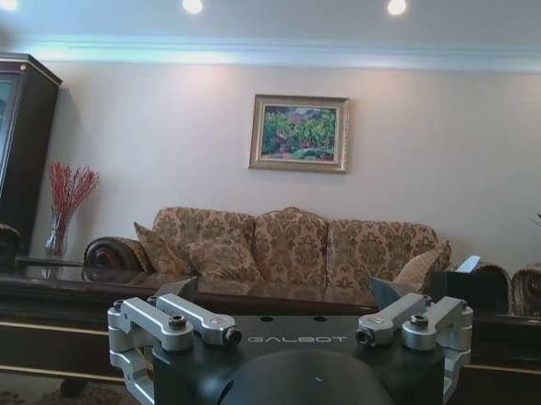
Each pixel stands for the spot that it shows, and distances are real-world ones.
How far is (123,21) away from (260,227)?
85.03 inches

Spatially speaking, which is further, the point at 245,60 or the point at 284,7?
the point at 245,60

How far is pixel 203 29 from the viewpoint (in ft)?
10.232

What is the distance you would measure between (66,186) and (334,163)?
2195mm

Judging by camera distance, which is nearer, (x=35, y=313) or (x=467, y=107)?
(x=35, y=313)

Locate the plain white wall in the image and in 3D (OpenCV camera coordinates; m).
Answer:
(438, 152), at (1.368, -0.408, 2.950)

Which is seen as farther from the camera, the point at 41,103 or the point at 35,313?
the point at 41,103

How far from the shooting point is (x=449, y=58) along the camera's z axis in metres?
3.084

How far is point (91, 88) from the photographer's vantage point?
3268 millimetres

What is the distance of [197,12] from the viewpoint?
290.8cm

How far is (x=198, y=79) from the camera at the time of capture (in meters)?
3.213

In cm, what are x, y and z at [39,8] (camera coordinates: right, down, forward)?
(-194.6, -163.4, 299.0)

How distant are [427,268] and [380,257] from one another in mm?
472

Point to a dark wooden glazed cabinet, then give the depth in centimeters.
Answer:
(4, 152), 274.9 centimeters

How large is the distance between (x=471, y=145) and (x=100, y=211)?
3134 millimetres

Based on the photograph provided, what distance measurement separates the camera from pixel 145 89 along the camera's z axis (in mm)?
3229

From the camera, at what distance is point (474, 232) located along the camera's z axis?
2.809m

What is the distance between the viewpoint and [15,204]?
2.837 meters

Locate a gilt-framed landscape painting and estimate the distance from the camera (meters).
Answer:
(300, 131), 3.053 meters

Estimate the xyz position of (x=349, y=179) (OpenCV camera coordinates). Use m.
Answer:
(0.644, -0.189, 2.958)
